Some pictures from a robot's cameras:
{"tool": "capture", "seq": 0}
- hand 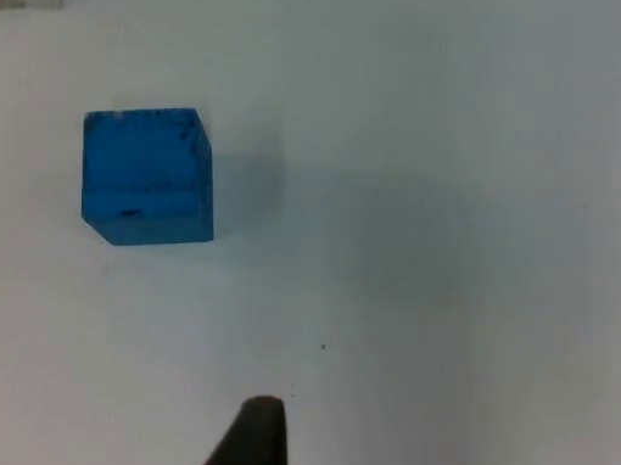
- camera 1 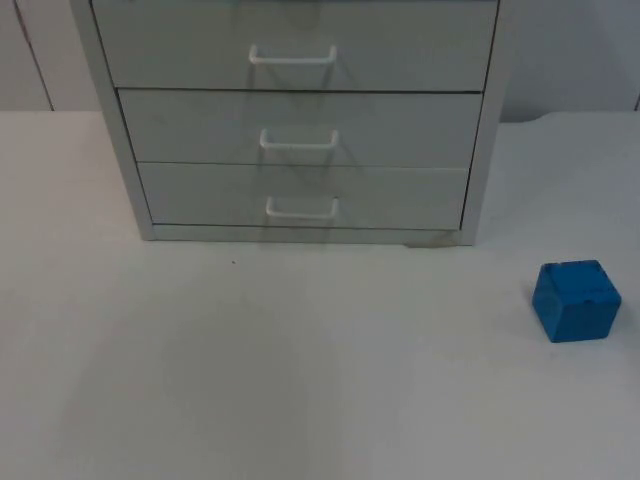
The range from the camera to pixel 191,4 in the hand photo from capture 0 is 41 centimeters.
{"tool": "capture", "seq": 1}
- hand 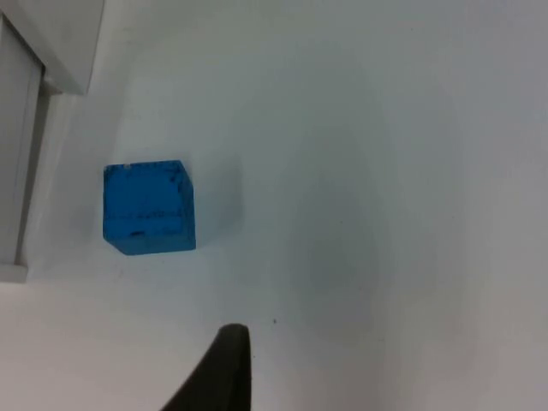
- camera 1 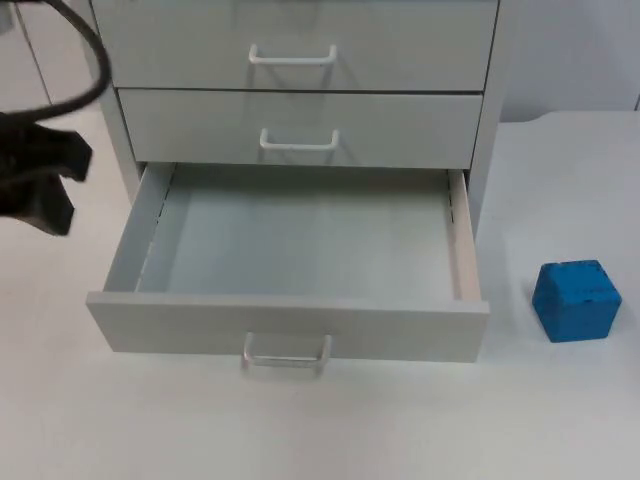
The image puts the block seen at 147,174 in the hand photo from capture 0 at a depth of 33 centimeters.
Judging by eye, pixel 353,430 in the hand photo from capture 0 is 34 centimeters from the camera.
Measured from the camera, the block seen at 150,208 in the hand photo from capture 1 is 33 centimeters away.
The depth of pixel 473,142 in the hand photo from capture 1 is 39 centimeters.
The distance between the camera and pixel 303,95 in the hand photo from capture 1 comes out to 41 centimeters.
